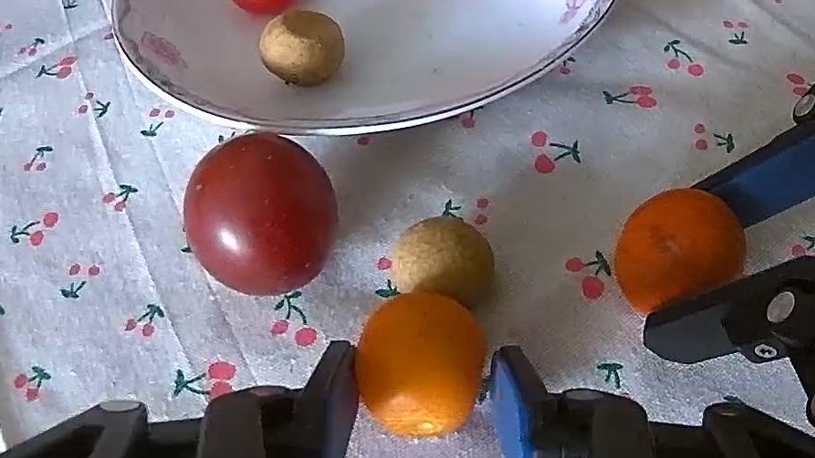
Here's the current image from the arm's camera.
**Question:** If a robot that mixes up left and right were told to grab the one on the right in this view, which of the brown round fruit at (442, 260) or the big dark red tomato at (260, 213) would it grab?
**Answer:** The big dark red tomato

**Question:** If I tell you to grab whichever is farther right in the image, which do you take, the brown round fruit at (442, 260) or the big dark red tomato at (260, 213)?
**Answer:** The brown round fruit

